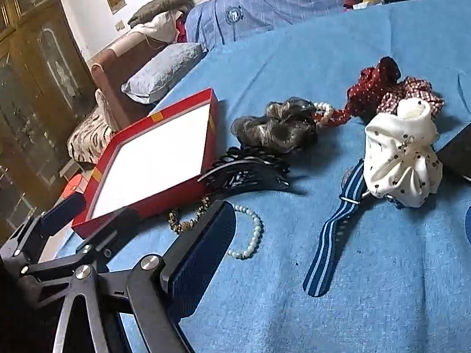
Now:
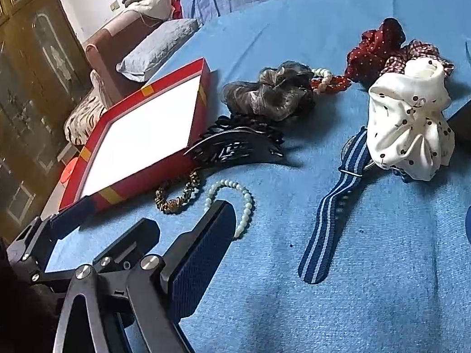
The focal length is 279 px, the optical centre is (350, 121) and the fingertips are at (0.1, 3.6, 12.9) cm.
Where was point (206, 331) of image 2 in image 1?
[218, 340]
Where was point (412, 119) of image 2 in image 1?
[403, 154]
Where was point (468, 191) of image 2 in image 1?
[454, 216]
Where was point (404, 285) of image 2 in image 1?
[395, 298]
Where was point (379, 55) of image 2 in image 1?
[376, 92]
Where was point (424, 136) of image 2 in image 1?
[414, 168]
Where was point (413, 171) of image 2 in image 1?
[404, 199]
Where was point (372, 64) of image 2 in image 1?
[370, 100]
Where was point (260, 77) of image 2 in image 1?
[266, 110]
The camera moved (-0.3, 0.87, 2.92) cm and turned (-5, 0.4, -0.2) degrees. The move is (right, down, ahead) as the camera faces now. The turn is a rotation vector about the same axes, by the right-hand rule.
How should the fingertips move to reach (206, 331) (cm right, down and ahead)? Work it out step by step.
In image 1: (218, 340)
Lens distortion: too large to triangulate
Depth ≈ 14.2 cm
Right of the camera ≈ -10.8 cm
Down from the camera ≈ 15.7 cm
Offset = (right, down, depth) - fingertips = (-10.8, 15.7, 14.2) - (0.1, 3.6, 12.9) = (-10.9, 12.1, 1.3) cm
Would the fingertips close on that exact spot? no
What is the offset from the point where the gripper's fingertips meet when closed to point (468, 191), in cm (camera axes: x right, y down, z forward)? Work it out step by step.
In image 1: (454, 216)
Lens distortion: noticeable, but triangulation still works here
Corrected for the turn = (454, 216) rotated by (5, -0.4, 0.2) degrees = (449, 190)
Disparity in x = 449 - 468 = -19 px
Pixels from centre = 449 - 350 = 99 px
Depth = (focal length × move right - pixels from centre × move ahead) / disparity = (279 × (-0.3) - 99 × 2.92) / (-19) = (-83.7 - 289.08) / (-19) = -372.78 / (-19) = 19.6 cm
Right of the camera ≈ 9.1 cm
Down from the camera ≈ 5.4 cm
Offset = (right, down, depth) - fingertips = (9.1, 5.4, 19.6) - (0.1, 3.6, 12.9) = (9.0, 1.8, 6.7) cm
Would the fingertips close on that exact spot? no
